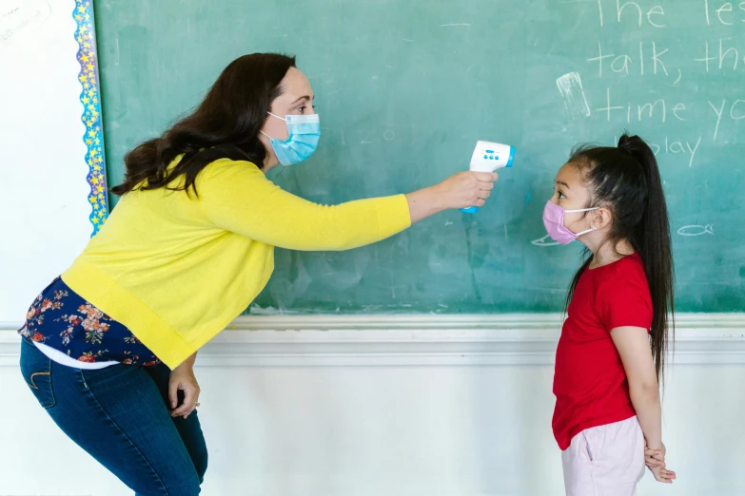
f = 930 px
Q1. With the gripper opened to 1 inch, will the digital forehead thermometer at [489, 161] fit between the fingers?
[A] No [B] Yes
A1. A

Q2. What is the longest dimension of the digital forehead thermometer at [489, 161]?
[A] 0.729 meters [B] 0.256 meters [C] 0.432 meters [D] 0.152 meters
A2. D

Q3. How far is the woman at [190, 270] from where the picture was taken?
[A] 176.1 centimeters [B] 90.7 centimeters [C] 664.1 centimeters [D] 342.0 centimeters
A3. A

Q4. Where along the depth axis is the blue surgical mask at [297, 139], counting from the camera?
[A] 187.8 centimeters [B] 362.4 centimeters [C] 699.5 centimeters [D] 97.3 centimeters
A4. A

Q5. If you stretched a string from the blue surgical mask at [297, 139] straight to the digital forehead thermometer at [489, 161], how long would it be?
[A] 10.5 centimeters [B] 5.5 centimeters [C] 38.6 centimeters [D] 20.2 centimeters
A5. C

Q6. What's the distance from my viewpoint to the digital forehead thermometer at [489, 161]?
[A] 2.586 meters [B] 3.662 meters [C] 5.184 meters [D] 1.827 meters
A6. D

